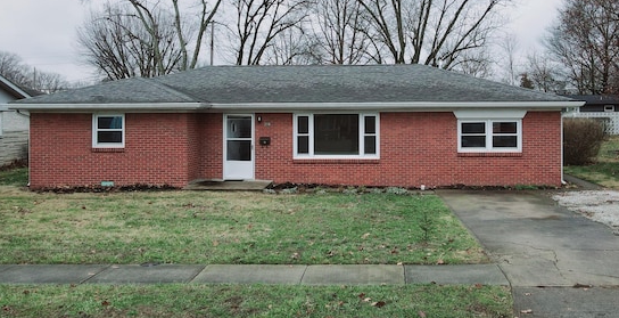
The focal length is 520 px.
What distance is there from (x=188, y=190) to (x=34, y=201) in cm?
374

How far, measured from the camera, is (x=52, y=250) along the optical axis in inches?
303

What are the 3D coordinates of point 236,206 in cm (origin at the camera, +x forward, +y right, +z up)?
(1165, -163, -106)

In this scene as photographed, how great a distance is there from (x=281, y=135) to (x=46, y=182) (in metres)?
7.02

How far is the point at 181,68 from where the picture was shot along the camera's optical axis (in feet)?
134

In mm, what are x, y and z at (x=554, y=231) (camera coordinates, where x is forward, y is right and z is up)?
(8818, 4185, -1243)

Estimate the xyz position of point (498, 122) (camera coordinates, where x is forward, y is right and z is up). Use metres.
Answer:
(14.97, 5.49, 1.06)

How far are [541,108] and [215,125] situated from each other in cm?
955

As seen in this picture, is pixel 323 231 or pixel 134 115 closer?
pixel 323 231

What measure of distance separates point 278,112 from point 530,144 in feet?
24.3

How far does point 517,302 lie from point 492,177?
10.3 metres

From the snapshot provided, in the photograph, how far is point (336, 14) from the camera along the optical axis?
40.3 meters

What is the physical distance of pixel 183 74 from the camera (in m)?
19.0

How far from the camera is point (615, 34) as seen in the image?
1295 inches

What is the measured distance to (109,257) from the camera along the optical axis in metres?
7.31

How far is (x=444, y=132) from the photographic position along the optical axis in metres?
15.0

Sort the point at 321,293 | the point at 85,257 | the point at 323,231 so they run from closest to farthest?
1. the point at 321,293
2. the point at 85,257
3. the point at 323,231

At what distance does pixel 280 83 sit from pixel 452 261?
11.5m

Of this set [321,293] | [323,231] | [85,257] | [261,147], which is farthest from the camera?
[261,147]

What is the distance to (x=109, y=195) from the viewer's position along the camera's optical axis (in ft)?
45.7

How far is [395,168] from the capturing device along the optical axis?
15253 mm

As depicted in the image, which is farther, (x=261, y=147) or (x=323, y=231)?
(x=261, y=147)

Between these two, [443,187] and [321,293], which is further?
[443,187]
